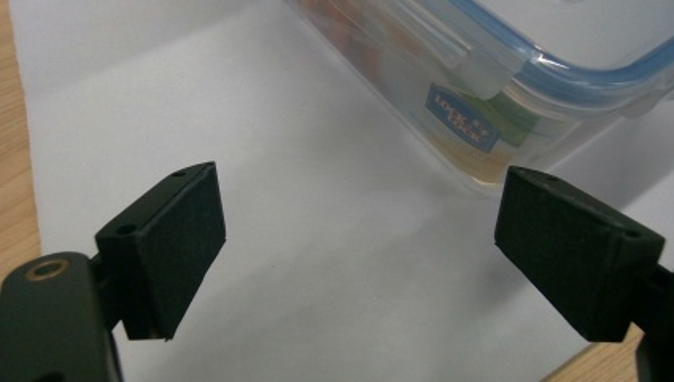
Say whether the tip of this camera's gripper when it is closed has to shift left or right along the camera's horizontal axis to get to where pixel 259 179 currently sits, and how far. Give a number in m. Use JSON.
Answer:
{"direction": "left", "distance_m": 0.042}

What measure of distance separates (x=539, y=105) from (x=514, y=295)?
0.066 metres

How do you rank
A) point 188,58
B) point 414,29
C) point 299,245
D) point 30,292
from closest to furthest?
point 30,292
point 414,29
point 299,245
point 188,58

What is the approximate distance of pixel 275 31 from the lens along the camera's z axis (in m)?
0.188

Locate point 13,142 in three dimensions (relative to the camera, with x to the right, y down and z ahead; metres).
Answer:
(-0.152, -0.023, 0.161)

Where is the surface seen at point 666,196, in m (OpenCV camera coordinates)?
(0.129, 0.002, 0.135)

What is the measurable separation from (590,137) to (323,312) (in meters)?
0.135

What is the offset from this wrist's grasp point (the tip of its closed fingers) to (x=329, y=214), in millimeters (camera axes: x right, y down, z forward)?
(-13, 7, 24)

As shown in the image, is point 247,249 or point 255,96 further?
point 255,96

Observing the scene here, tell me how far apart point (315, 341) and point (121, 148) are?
12.1cm

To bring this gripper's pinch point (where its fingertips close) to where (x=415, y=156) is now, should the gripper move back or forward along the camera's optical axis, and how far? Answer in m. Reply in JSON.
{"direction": "forward", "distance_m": 0.035}

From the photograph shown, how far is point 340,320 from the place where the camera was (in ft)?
0.383

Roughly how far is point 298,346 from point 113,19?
20.6 cm

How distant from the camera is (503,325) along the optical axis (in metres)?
0.114

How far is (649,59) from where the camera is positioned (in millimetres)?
82

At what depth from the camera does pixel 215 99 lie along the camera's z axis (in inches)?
6.57

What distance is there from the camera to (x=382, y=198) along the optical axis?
0.138 m

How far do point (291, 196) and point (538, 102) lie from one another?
0.091 m

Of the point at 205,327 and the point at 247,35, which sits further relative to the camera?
the point at 247,35

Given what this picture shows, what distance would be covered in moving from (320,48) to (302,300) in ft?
0.418

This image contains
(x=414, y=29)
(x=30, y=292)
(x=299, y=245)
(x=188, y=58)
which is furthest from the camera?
(x=188, y=58)

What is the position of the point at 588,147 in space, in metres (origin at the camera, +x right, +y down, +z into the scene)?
(0.108, -0.019, 0.147)

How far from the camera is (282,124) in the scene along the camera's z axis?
0.158 meters

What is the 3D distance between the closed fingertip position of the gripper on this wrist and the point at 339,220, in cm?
2.6

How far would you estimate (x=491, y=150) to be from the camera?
0.394 ft

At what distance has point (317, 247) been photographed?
0.129 meters

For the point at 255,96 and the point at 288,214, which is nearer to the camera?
the point at 288,214
